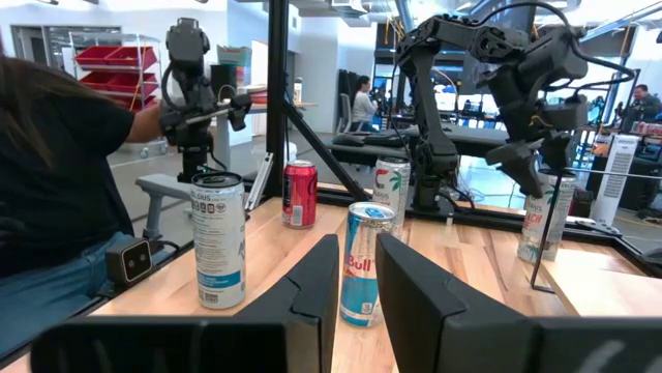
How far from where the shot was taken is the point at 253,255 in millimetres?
520

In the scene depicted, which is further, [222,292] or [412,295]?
[222,292]

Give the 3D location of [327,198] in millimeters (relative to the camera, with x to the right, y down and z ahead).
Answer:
(-2, 21, 782)

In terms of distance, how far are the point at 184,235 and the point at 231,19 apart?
13.168 feet

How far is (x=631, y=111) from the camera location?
3717 millimetres

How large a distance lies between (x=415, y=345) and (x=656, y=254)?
746 mm

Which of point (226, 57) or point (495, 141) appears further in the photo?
point (226, 57)

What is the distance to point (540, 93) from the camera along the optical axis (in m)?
0.517

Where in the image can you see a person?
(62,187)

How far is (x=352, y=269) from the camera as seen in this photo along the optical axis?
36.0 centimetres

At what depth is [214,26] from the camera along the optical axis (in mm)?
3852

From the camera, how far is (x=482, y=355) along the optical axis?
46 millimetres

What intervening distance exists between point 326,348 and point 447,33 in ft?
2.273

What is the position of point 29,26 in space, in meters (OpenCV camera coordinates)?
(-3.327, -1.812, 3.702)

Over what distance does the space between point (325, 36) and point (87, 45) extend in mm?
2892

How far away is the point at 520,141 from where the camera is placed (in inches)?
20.21

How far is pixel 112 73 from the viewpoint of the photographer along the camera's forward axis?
354.7cm
